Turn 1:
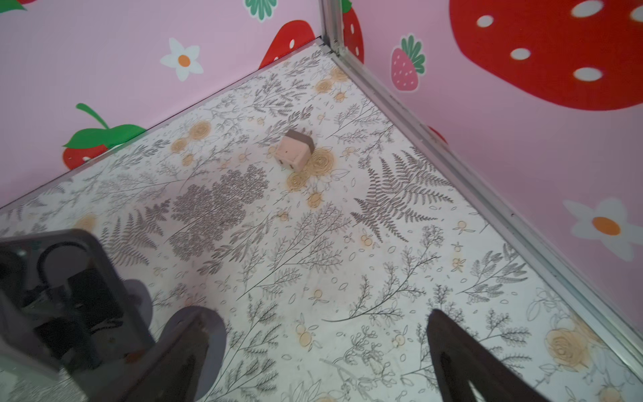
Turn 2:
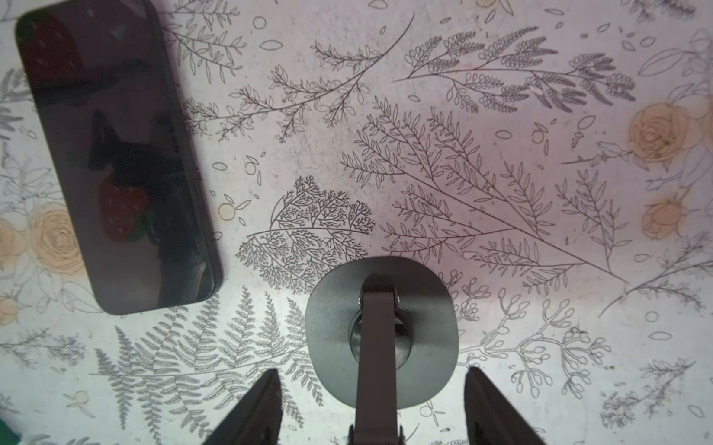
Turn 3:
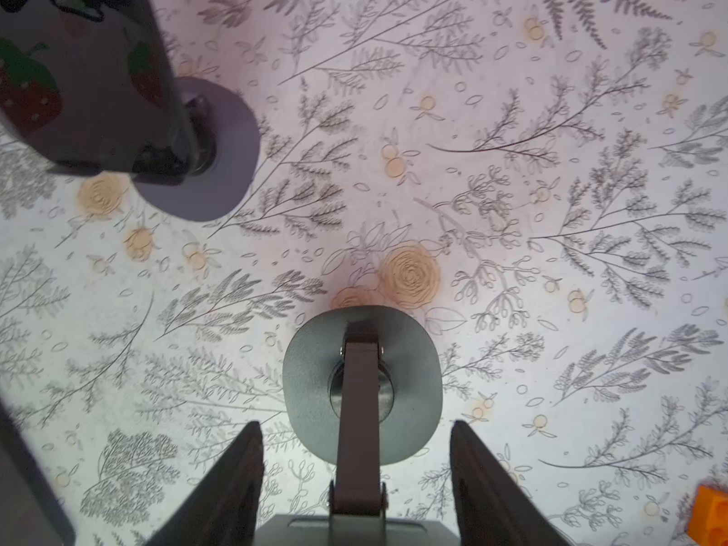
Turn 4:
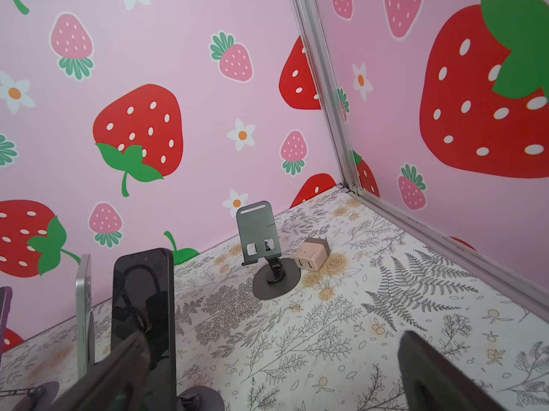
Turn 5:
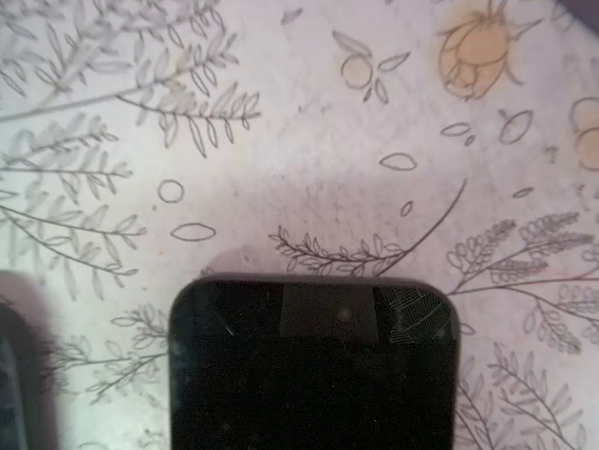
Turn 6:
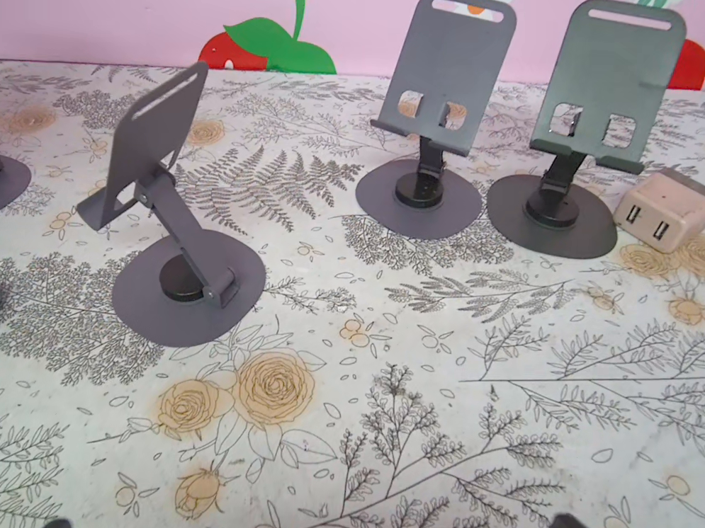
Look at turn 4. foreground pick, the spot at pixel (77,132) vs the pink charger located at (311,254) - The pink charger located at (311,254).
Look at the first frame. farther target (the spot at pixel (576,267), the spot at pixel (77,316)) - The spot at pixel (576,267).
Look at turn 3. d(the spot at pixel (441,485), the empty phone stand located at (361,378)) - 0.126 metres.
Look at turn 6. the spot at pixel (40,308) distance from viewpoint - 0.250 metres.
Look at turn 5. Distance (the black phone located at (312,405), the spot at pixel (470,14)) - 0.099 metres.
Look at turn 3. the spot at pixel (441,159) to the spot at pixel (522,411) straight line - 0.160 metres.
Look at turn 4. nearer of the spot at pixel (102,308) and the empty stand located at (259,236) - The empty stand located at (259,236).
